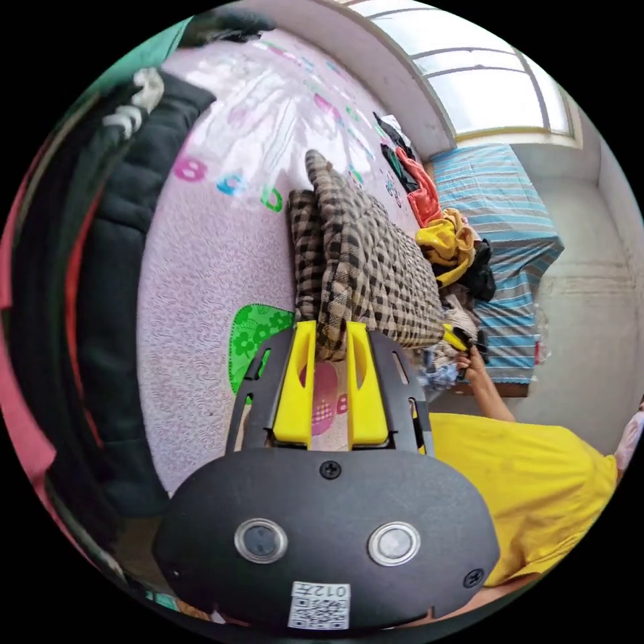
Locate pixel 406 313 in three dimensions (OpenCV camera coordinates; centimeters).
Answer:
(12.4, -2.1, 27.2)

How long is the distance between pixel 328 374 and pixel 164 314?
21.6 centimetres

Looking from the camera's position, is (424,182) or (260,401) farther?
(424,182)

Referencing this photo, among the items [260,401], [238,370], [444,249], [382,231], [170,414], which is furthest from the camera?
[444,249]

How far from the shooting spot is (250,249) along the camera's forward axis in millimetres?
183

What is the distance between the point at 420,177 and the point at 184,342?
109.4cm

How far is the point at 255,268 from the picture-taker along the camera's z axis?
190mm

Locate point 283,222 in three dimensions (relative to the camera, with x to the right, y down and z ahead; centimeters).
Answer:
(-5.3, -13.2, 21.3)

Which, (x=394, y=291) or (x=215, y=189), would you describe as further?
(x=394, y=291)

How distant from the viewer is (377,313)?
0.21 meters

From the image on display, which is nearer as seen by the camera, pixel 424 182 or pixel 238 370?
pixel 238 370

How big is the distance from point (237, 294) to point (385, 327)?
17.4cm

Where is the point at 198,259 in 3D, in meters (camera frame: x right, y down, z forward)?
(-0.120, -0.064, 0.148)

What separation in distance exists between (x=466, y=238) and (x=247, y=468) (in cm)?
90.2

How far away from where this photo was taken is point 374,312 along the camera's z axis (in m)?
0.21

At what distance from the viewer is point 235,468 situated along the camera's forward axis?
0.145ft

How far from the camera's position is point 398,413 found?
0.224 ft

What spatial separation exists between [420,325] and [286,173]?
1.112ft

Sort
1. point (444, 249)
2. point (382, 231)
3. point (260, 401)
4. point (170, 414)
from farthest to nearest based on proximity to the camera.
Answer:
point (444, 249) → point (382, 231) → point (170, 414) → point (260, 401)

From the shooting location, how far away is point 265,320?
0.20 m

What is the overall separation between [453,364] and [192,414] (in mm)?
811

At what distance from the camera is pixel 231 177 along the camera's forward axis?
0.534 ft

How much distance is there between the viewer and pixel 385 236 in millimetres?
250
